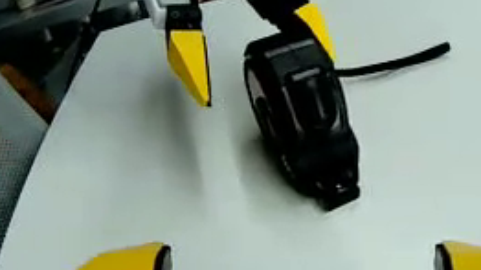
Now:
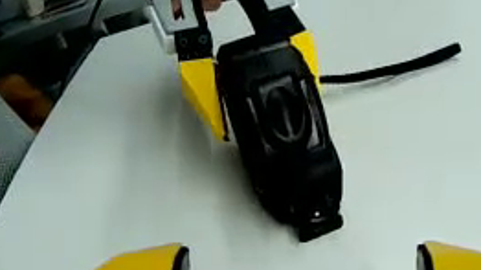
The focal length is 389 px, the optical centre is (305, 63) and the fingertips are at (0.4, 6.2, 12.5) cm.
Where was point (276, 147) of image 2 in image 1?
[306, 129]
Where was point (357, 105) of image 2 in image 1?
[357, 97]
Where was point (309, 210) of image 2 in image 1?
[333, 183]
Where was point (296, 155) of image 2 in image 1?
[321, 138]
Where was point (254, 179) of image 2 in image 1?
[281, 158]
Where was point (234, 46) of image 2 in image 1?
[263, 43]
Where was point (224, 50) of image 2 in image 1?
[255, 46]
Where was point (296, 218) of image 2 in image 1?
[321, 191]
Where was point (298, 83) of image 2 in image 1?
[325, 75]
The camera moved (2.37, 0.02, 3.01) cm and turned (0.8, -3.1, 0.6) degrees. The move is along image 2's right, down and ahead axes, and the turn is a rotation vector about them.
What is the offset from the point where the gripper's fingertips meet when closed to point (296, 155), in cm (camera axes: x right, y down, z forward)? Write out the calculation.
Match in image 1: (321, 138)
Lens distortion: small
With the camera's turn undone = (321, 138) rotated by (-0.8, 3.1, -0.6) degrees = (343, 144)
Shift in x = 343 − 296 = 47 px
Pixels from centre = 343 − 305 = 38 px
Depth = (focal length × move right − pixels from centre × move ahead) / shift = (389 × 2.37 − 38 × 3.01) / 47 = (921.93 − 114.38) / 47 = 807.55 / 47 = 17.2 cm
Right of the camera = (x − centre x) × depth / focal length = (296 − 305) × 17.2 / 389 = -0.4 cm
Down from the camera = (y − centre y) × depth / focal length = (155 − 63) × 17.2 / 389 = 4.1 cm
From the fingertips = (right, down, depth) − fingertips = (-0.4, 4.1, 17.2) − (0.4, 6.2, 12.5) = (-0.8, -2.1, 4.7) cm
Between the fingers? no
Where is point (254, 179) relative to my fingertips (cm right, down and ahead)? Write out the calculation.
Match in image 1: (281, 158)
Lens distortion: small
With the camera's turn undone = (281, 158) rotated by (-0.8, 3.1, -0.6) degrees = (303, 164)
Shift in x = 303 − 254 = 49 px
Pixels from centre = 303 − 305 = -2 px
Depth = (focal length × move right − pixels from centre × move ahead) / shift = (389 × 2.37 − (-2) × 3.01) / 49 = (921.93 − (-6.02)) / 49 = 927.95 / 49 = 18.9 cm
Right of the camera ≈ -2.6 cm
Down from the camera ≈ 5.8 cm
From the fingertips = (right, down, depth) − fingertips = (-2.6, 5.8, 18.9) − (0.4, 6.2, 12.5) = (-3.0, -0.4, 6.4) cm
Between the fingers? no
